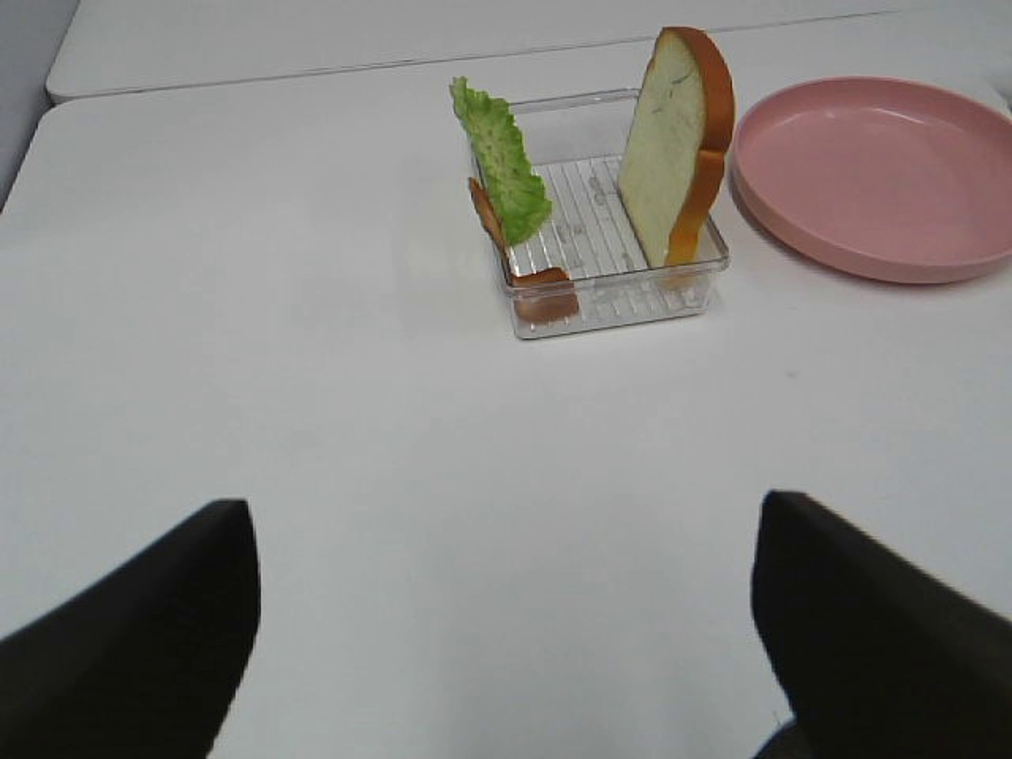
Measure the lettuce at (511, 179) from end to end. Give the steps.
True span ≈ 10.0 cm
Edges: (477, 91), (532, 234)
Apparent span = √((532 - 477)² + (234 - 91)²) = 153 px
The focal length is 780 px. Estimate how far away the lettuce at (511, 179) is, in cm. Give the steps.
Depth = focal length · true span / apparent span = 780 · 10.0 / 153 = 51.0 cm
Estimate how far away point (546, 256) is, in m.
0.530
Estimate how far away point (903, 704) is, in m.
0.082
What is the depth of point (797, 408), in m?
0.441
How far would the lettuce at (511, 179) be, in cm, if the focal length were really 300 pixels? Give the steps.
Depth = focal length · true span / apparent span = 300 · 10.0 / 153 = 19.6 cm
